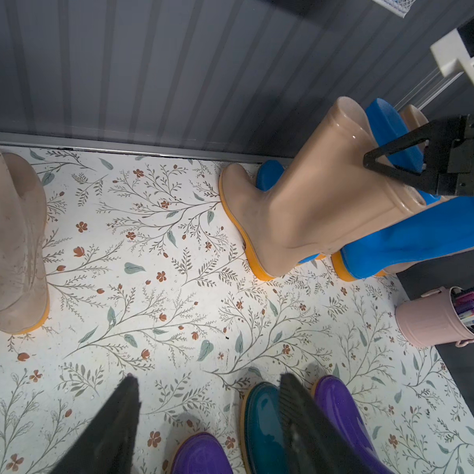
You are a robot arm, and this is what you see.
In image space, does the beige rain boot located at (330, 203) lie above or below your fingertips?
above
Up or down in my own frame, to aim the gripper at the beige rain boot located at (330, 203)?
down
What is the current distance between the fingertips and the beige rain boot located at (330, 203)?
33.8 centimetres
